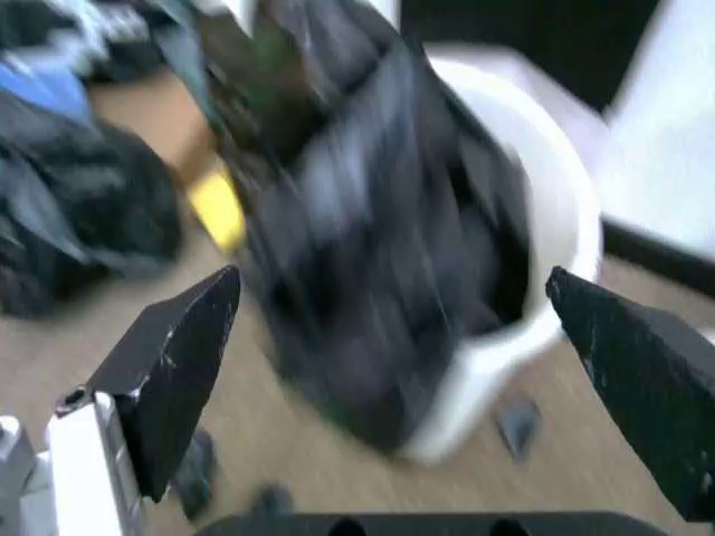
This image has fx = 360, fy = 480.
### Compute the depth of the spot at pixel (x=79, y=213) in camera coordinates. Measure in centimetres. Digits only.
49.4

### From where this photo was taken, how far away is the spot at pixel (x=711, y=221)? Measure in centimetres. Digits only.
49.4

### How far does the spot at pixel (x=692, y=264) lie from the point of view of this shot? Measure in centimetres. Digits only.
53.5

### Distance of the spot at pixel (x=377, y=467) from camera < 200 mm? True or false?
False.

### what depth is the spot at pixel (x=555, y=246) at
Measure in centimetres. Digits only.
29.8

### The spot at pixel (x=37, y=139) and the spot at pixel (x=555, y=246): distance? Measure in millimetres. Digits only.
610

